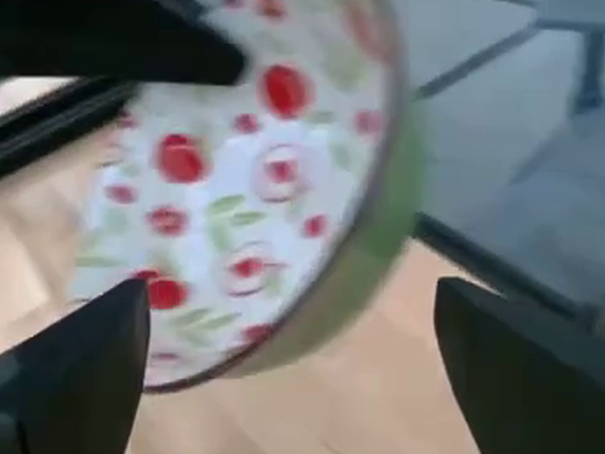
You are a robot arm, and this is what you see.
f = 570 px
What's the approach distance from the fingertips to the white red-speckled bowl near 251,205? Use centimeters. 6.8 cm.
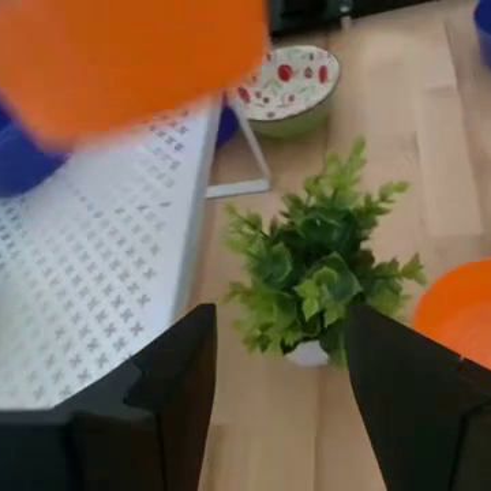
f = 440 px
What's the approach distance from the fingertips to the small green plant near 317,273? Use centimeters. 10.5 cm.
